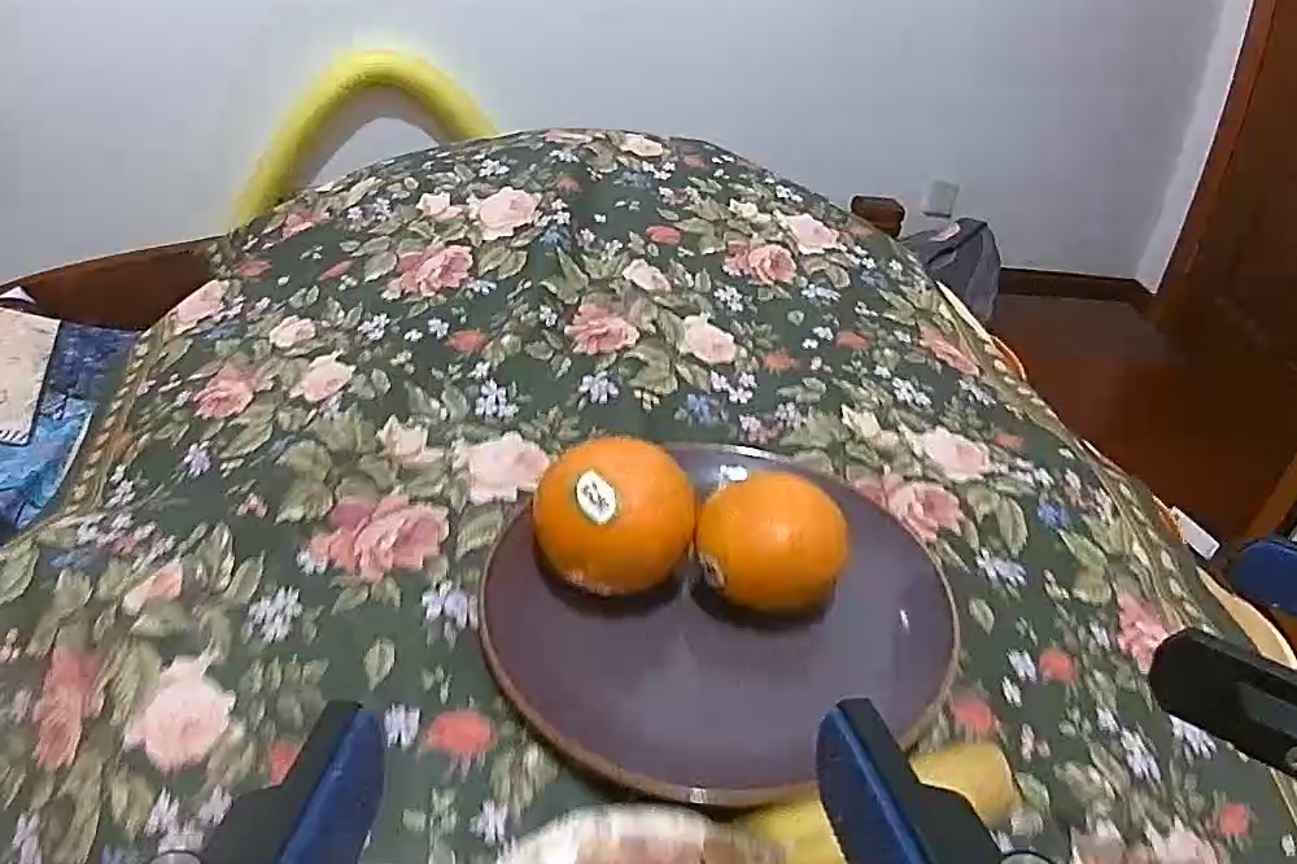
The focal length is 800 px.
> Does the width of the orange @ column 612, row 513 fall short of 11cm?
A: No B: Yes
B
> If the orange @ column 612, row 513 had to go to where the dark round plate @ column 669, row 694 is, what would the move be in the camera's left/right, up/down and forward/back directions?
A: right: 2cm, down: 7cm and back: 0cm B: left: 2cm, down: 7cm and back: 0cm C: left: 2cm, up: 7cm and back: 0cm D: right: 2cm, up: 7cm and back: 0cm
A
